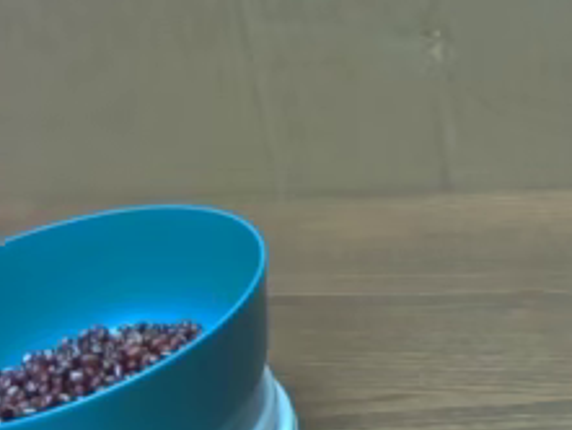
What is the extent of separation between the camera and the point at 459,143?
0.624 m

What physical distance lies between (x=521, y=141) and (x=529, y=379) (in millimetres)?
245

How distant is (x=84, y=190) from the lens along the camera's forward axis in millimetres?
786

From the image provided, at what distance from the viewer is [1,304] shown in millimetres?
435

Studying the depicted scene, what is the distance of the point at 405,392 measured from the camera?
424mm

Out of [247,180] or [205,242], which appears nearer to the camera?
[205,242]

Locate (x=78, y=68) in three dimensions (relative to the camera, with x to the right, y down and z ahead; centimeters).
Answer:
(-15.9, -11.8, 73.5)

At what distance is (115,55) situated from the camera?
0.716m

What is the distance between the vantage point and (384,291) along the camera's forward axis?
0.524 meters

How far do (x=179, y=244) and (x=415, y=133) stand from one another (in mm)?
264

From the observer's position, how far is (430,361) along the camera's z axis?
44.2 centimetres

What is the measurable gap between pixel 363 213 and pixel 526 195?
0.124 meters

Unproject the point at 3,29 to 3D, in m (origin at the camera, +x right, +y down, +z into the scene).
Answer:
(-0.218, -0.149, 0.749)

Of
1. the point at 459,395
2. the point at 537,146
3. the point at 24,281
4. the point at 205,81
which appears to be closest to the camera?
the point at 459,395

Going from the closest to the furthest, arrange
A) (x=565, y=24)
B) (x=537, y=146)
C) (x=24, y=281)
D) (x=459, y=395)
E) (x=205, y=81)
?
(x=459, y=395) < (x=24, y=281) < (x=565, y=24) < (x=537, y=146) < (x=205, y=81)

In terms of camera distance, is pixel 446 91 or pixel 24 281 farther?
pixel 446 91

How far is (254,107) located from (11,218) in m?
0.238

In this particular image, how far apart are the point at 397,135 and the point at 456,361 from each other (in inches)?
9.80

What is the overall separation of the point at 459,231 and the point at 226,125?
0.732 ft

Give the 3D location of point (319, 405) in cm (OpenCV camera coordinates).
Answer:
(1.9, 9.6, 43.3)

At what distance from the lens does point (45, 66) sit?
747 mm

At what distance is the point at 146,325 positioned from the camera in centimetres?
43.8

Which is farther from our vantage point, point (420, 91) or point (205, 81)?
point (205, 81)
